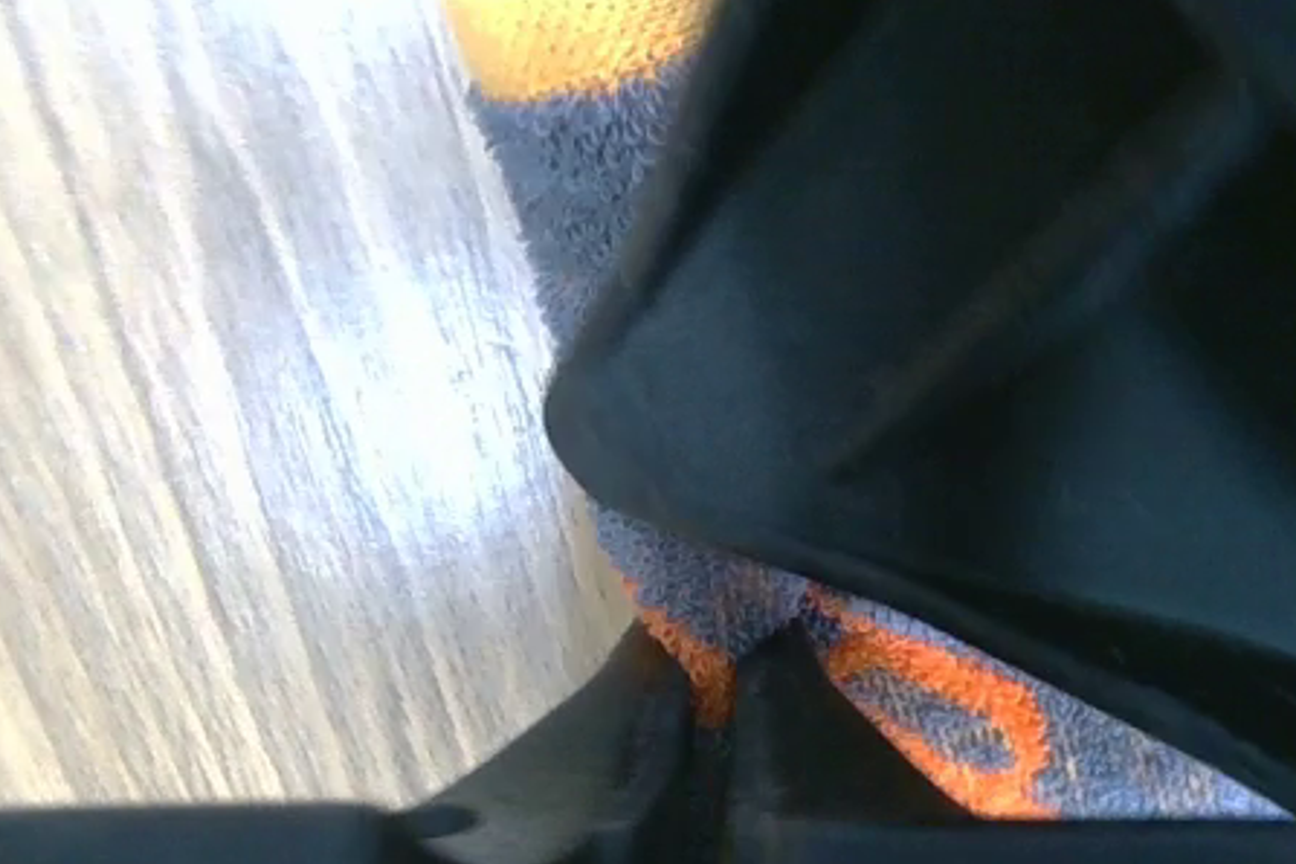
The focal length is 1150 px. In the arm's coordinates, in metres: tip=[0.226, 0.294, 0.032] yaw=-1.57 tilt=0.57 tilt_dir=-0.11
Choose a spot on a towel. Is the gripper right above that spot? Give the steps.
Towel: pixel (575, 1)
Going straight down, the gripper lands at: (724, 590)
Gap right in the image ≈ -0.012 m
Gap up in the image ≈ 0.072 m
Image right, in the arm's axes = (cos(yaw), sin(yaw)) = (cos(-1.57), sin(-1.57)) = (0.001, -1.000)
Image up, in the arm's axes = (-sin(yaw), cos(yaw)) = (1.000, 0.001)
Move = gap right · image right + gap up · image up = -0.012 · (0.001, -1.000) + 0.072 · (1.000, 0.001) = (0.072, 0.012) m
Target = tip + move = (0.226, 0.294) + (0.072, 0.012) = (0.298, 0.306) m
Length of the move = √(0.072² + 0.012²) = 0.073 m
Lined up (within 0.02 m)? 0.073 ≥ 0.02, so no
